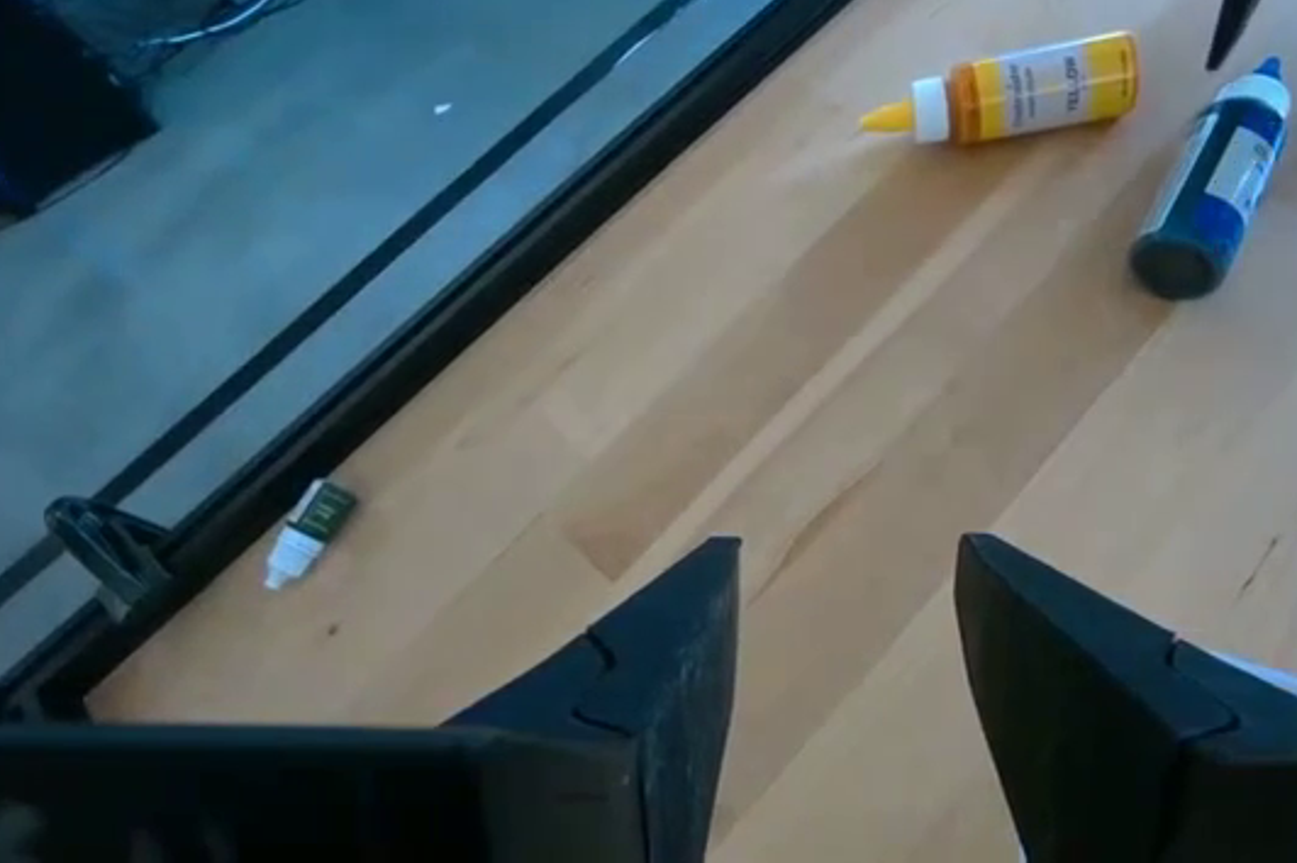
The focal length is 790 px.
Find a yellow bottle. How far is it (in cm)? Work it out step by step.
Location: (1064, 84)
Opposite edges: (861, 125), (1136, 70)
Size in pixels = √((1136 − 861)² + (125 − 70)²) = 280 px
Actual size ≈ 11.9 cm
Depth = focal length × actual size ÷ size in pixels = 790 × 11.9 ÷ 280 = 33.6 cm
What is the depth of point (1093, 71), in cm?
33.7
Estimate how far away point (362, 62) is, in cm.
218.5
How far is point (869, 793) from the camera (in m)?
0.252
